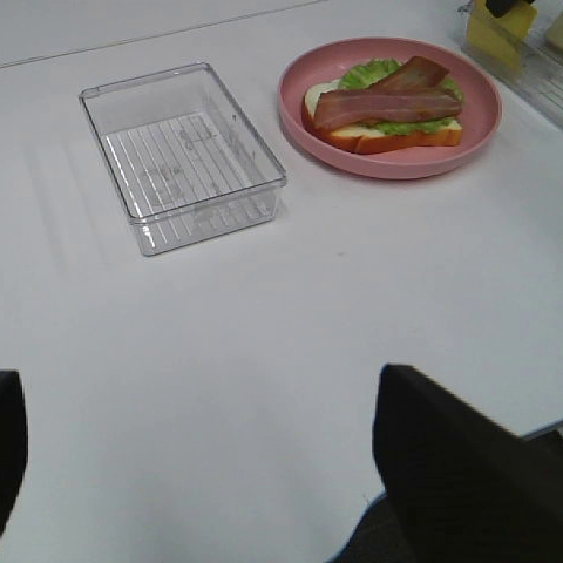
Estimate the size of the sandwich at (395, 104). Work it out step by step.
Physical size ≈ 14.9 cm
Endpoints: (301, 113), (462, 98)
Size in the image = √((462 - 301)² + (113 - 98)²) = 162 px
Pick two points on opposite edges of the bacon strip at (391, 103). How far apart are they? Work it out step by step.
Physical size ≈ 13.1 cm
Endpoints: (316, 111), (455, 98)
Size in the image = √((455 - 316)² + (111 - 98)²) = 140 px
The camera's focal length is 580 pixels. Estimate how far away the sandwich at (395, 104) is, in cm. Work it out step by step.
Distance from the camera = focal length × physical size / size in the image = 580 × 14.9 / 162 = 53.3 cm
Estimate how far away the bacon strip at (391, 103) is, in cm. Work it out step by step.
Distance from the camera = focal length × physical size / size in the image = 580 × 13.1 / 140 = 54.3 cm
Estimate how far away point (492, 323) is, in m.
0.42
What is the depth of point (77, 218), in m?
0.51
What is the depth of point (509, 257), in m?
0.47
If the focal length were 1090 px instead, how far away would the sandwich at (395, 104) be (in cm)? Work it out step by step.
Distance from the camera = focal length × physical size / size in the image = 1090 × 14.9 / 162 = 100.3 cm
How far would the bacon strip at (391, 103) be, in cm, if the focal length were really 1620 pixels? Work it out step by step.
Distance from the camera = focal length × physical size / size in the image = 1620 × 13.1 / 140 = 151.6 cm
